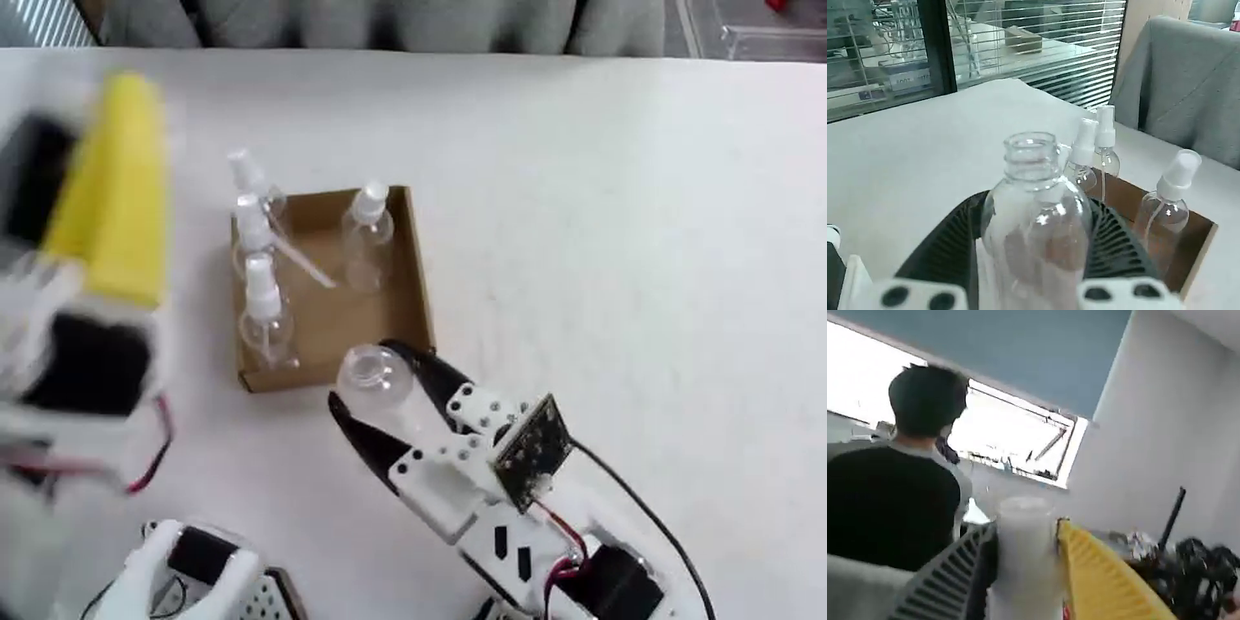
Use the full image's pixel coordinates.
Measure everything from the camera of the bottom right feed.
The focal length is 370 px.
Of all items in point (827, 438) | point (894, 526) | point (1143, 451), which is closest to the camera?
point (894, 526)

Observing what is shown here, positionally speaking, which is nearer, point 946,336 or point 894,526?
point 894,526

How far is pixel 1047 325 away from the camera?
90.69 inches

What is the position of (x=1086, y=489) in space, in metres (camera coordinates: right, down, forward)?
(0.381, 0.172, 2.684)

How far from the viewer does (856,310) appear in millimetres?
1923

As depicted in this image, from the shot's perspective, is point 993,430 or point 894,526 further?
point 993,430

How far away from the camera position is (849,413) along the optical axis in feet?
6.824

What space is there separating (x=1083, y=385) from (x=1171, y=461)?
1.031 m

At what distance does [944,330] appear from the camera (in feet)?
6.850

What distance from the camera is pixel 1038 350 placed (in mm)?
2309

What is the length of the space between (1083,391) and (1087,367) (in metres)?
0.162

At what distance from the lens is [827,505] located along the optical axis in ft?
2.879

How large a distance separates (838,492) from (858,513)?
0.213 ft

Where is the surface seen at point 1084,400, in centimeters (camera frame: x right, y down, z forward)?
(35.2, -43.6, 250.0)

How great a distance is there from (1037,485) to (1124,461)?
2.388ft

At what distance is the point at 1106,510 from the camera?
2755mm

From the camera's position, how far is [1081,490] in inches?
105.03
